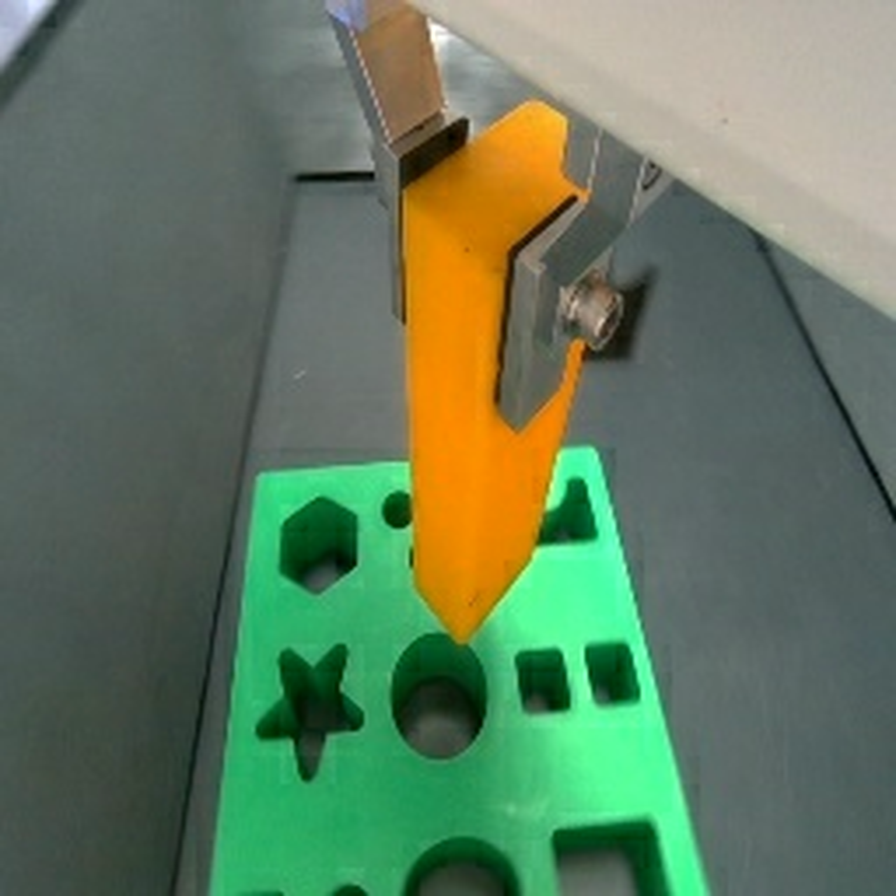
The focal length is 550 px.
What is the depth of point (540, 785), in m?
0.275
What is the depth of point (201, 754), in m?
0.326
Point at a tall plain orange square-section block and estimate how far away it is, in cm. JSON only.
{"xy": [481, 484], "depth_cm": 15.9}
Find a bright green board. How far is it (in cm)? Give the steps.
Position in the image: (572, 761)
Endpoints: (236, 672), (649, 672)
Apparent size = 649 − 236 = 413 px
Real size ≈ 22.8 cm
Distance = focal length × real size / apparent size = 550 × 22.8 / 413 = 30.4 cm
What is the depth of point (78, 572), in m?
0.302
